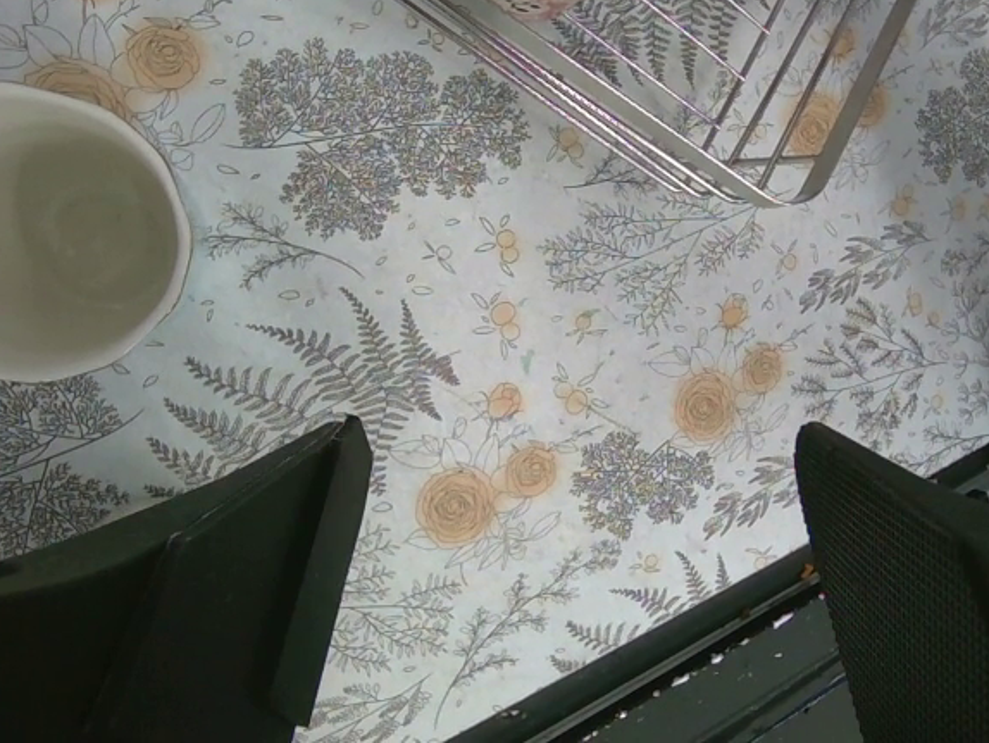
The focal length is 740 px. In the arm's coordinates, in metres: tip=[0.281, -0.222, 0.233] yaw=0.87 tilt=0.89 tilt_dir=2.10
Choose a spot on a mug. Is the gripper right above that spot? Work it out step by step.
Mug: pixel (23, 242)
Spot straight below the gripper: (404, 352)
Offset right in the picture ≈ -0.149 m
Offset up in the picture ≈ 0.047 m
Picture right, in the arm's axes = (cos(yaw), sin(yaw)) = (cos(0.87), sin(0.87)) = (0.645, 0.764)
Picture up, in the arm's axes = (-sin(yaw), cos(yaw)) = (-0.764, 0.645)
Move = offset right × picture right + offset up × picture up = -0.149 × (0.645, 0.764) + 0.047 × (-0.764, 0.645) = (-0.132, -0.084) m
New position = tip + move = (0.281, -0.222) + (-0.132, -0.084) = (0.149, -0.306) m
Distance to move = √((-0.132)² + (-0.084)²) = 0.156 m
Lined up (within 0.02 m)? 0.156 ≥ 0.02, so no
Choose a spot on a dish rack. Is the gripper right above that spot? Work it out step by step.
Dish rack: pixel (683, 66)
Spot straight below the gripper: (404, 352)
Offset right in the picture ≈ 0.146 m
Offset up in the picture ≈ 0.151 m
Picture right, in the arm's axes = (cos(yaw), sin(yaw)) = (cos(0.87), sin(0.87)) = (0.645, 0.764)
Picture up, in the arm's axes = (-sin(yaw), cos(yaw)) = (-0.764, 0.645)
Move = offset right × picture right + offset up × picture up = 0.146 × (0.645, 0.764) + 0.151 × (-0.764, 0.645) = (-0.021, 0.209) m
New position = tip + move = (0.281, -0.222) + (-0.021, 0.209) = (0.260, -0.013) m
Distance to move = √((-0.021)² + 0.209²) = 0.210 m
Lined up (within 0.02 m)? 0.210 ≥ 0.02, so no
